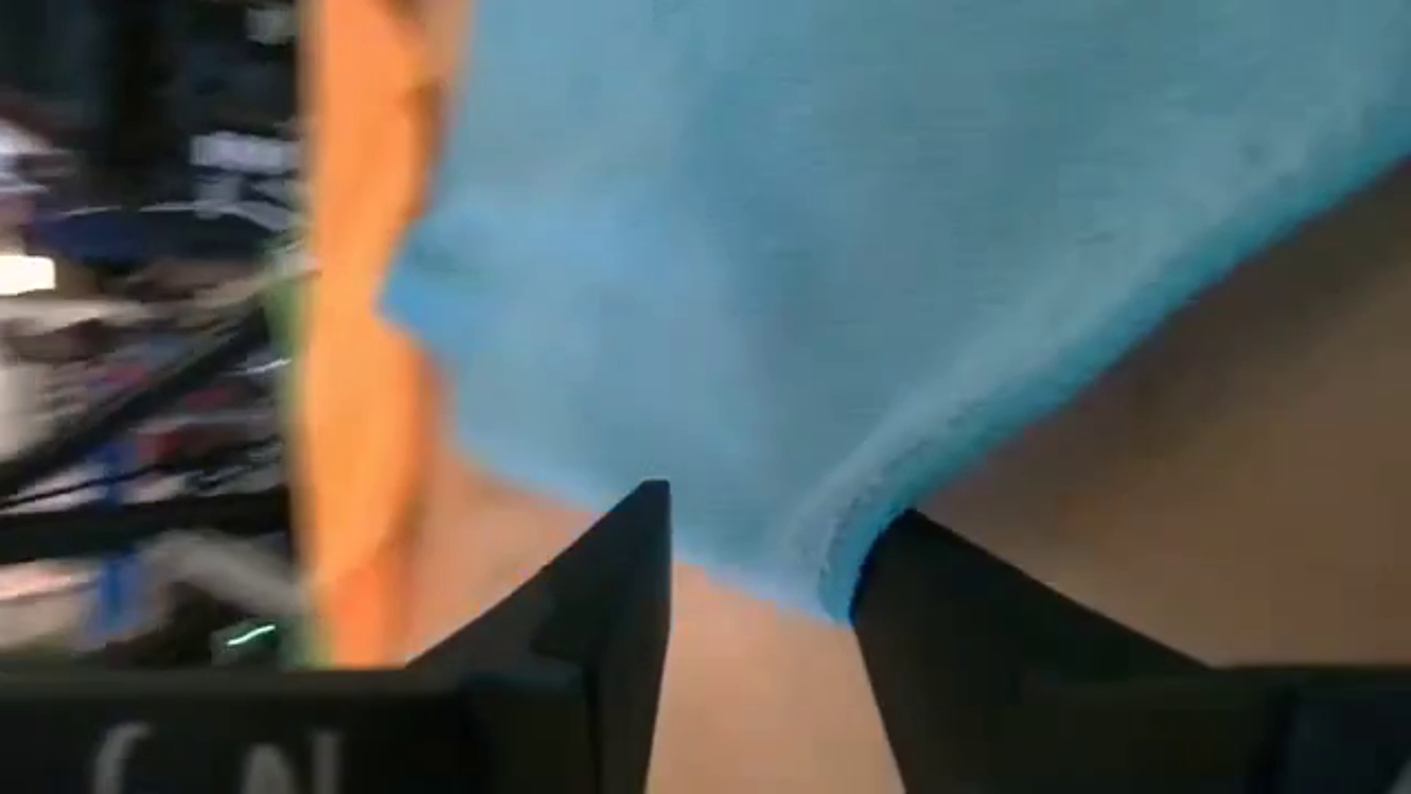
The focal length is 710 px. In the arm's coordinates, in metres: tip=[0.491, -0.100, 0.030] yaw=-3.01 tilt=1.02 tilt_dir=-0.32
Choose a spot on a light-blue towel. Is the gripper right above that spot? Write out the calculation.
Light-blue towel: at (816, 221)
Going straight down, the gripper lands at: (909, 503)
Gap right in the image ≈ -0.019 m
Gap up in the image ≈ 0.055 m
Image right, in the arm's axes = (cos(yaw), sin(yaw)) = (cos(-3.01), sin(-3.01)) = (-0.991, -0.131)
Image up, in the arm's axes = (-sin(yaw), cos(yaw)) = (0.131, -0.991)
Move = gap right × image right + gap up × image up = -0.019 × (-0.991, -0.131) + 0.055 × (0.131, -0.991) = (0.026, -0.052) m
New position = tip + move = (0.491, -0.100) + (0.026, -0.052) = (0.517, -0.152) m
Distance to move = √(0.026² + (-0.052)²) = 0.058 m
Lined up (within 0.02 m)? 0.058 ≥ 0.02, so no
